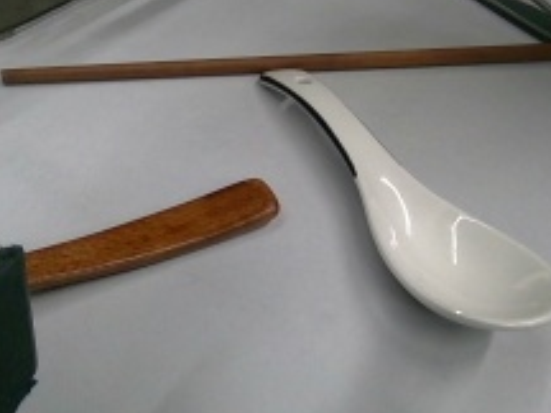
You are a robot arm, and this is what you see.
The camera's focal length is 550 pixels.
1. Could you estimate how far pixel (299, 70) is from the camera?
22.4 centimeters.
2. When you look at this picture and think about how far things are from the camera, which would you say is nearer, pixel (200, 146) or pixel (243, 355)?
Pixel (243, 355).
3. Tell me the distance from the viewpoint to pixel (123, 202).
16.5 centimeters.
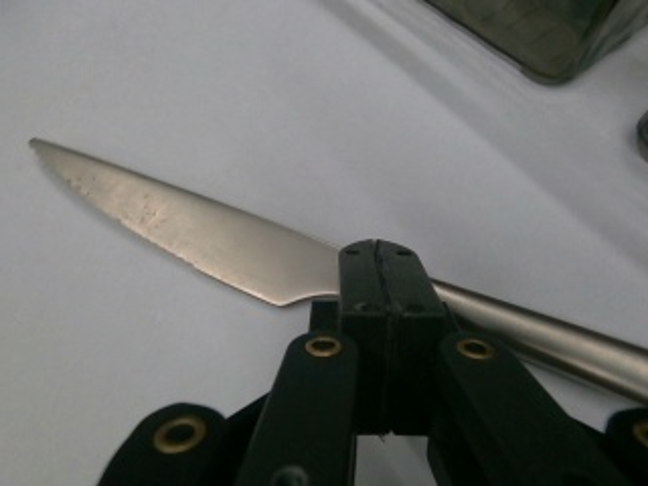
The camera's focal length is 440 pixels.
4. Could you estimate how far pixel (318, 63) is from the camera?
15.4 centimeters.
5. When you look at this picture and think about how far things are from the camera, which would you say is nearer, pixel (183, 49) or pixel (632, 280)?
Pixel (632, 280).
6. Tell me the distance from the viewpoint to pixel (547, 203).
12.3 centimeters.
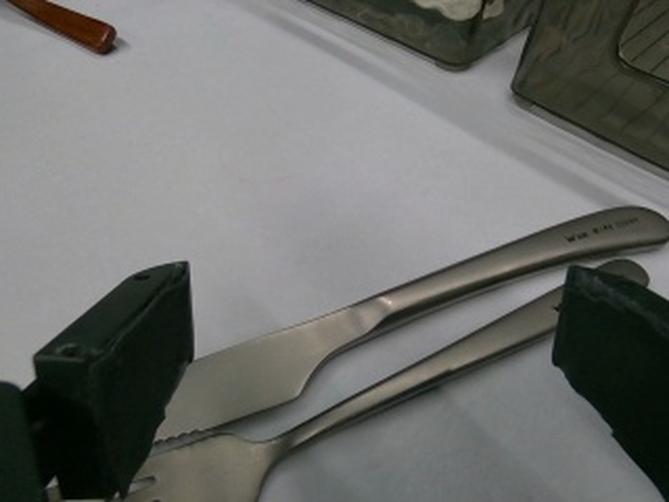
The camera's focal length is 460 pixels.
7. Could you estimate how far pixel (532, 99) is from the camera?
19.6 centimeters.
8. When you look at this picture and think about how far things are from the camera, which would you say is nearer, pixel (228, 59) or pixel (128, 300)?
Pixel (128, 300).
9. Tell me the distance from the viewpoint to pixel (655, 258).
15.2 centimeters.
